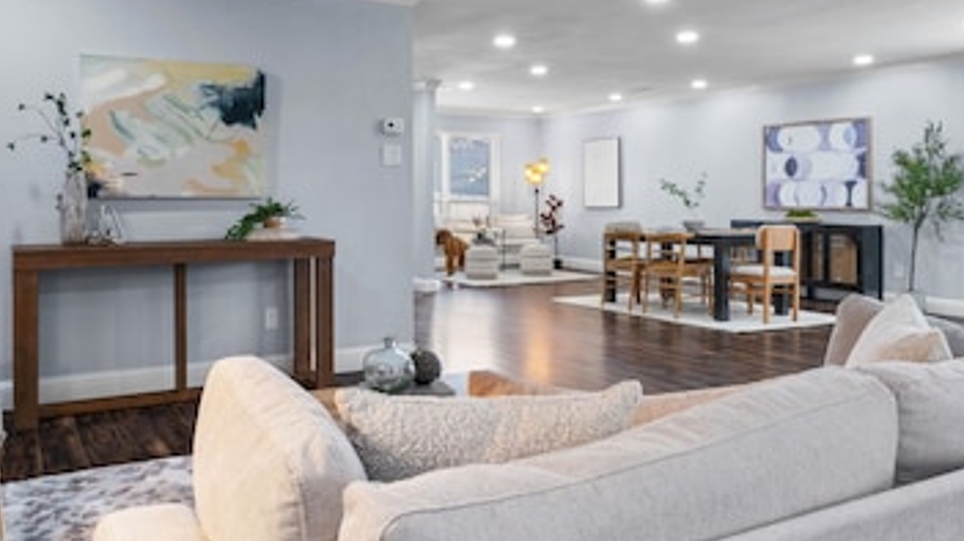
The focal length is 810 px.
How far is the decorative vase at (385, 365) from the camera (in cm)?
256.8
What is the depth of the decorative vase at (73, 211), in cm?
405.5
